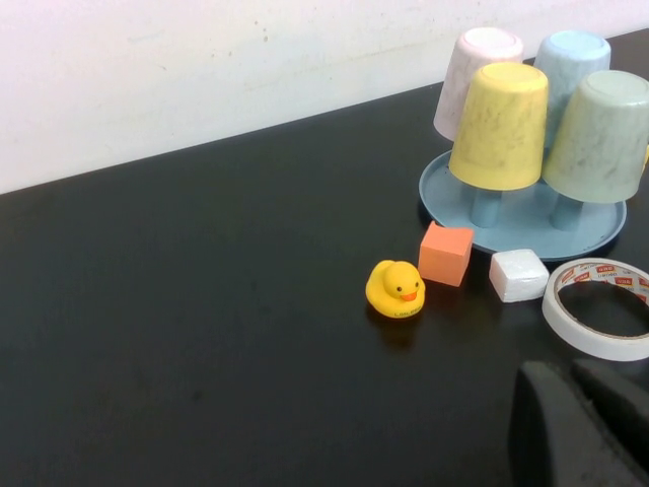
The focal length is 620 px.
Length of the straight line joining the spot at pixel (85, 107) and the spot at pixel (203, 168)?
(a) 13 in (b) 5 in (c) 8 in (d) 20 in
b
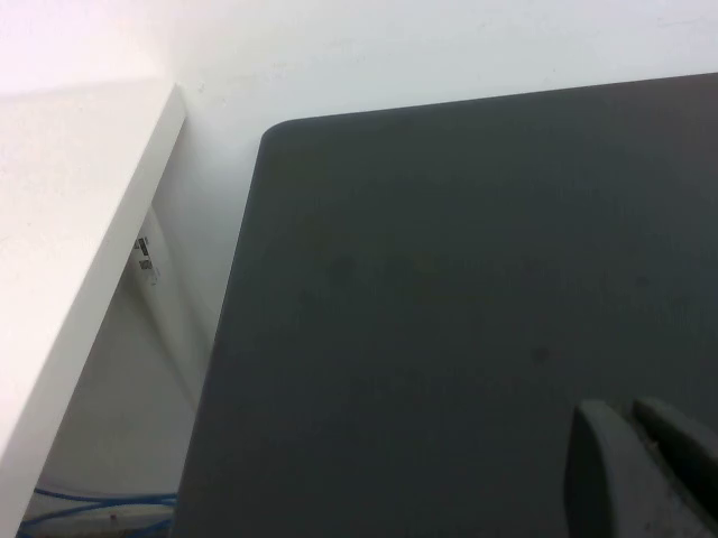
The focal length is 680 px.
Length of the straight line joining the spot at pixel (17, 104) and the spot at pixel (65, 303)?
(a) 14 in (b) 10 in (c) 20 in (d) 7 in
a
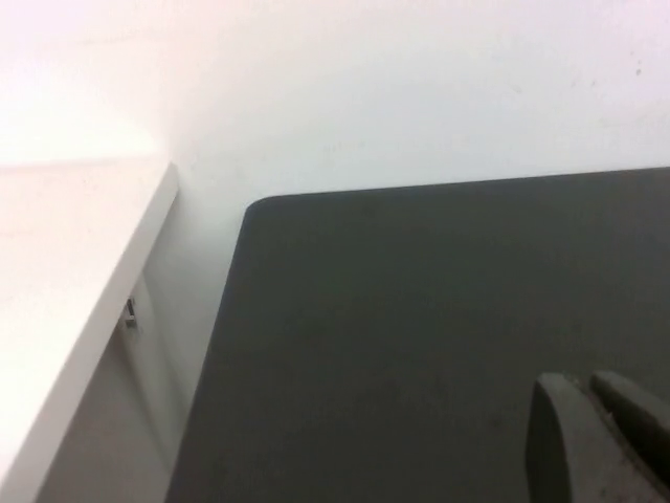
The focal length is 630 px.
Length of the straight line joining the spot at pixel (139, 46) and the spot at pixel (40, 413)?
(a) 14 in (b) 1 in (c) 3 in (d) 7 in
a
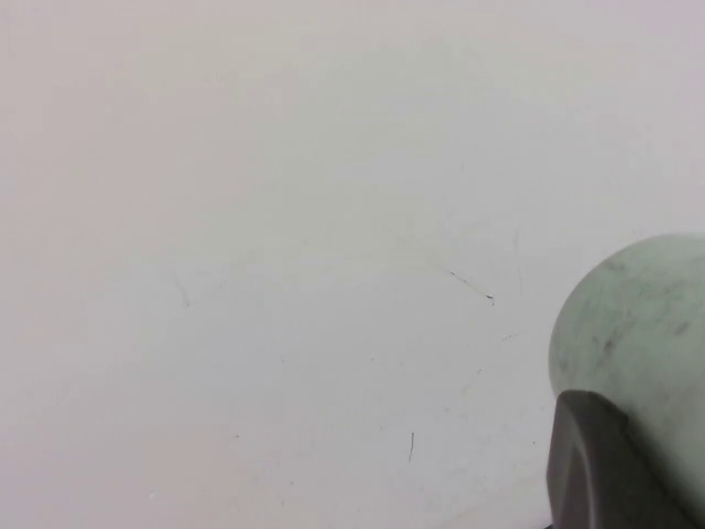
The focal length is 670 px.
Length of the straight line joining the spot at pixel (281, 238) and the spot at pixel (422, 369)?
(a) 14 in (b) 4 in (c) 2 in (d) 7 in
d
